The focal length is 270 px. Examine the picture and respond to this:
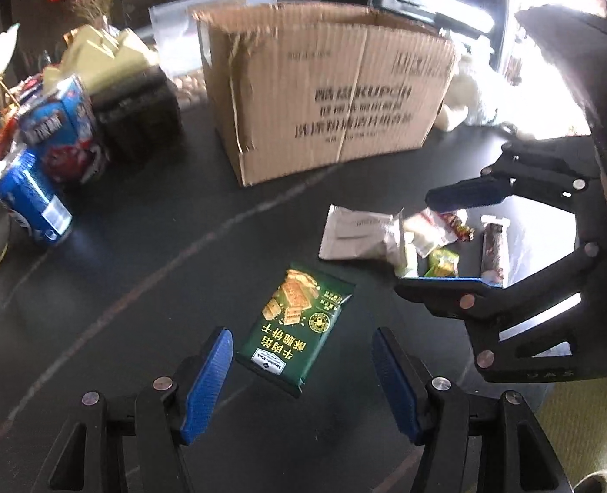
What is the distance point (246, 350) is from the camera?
15.7 centimetres

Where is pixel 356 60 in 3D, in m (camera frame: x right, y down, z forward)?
(0.041, -0.144, 0.166)

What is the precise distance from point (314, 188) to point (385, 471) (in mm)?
243

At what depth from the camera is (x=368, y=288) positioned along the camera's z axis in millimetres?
197

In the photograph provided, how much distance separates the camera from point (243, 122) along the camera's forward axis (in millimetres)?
182

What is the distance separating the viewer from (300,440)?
13.7cm

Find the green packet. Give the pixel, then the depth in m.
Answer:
[296,324], 0.169 m

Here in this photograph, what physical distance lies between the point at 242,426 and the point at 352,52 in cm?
27.2

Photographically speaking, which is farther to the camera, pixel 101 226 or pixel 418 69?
pixel 101 226

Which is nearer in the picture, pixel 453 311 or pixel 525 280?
pixel 525 280

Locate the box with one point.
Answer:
[326,85]

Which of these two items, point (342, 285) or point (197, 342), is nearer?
point (197, 342)

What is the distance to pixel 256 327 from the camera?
0.17 metres

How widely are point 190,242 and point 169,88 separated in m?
0.21

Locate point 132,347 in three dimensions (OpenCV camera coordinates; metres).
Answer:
(-0.128, 0.073, 0.160)

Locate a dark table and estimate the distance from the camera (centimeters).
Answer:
(139, 245), 20.7 centimeters

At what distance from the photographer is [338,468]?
0.415 ft

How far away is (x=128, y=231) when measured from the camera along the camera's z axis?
0.21 m

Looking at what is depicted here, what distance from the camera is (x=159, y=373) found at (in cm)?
15.2

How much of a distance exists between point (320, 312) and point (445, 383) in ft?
0.36
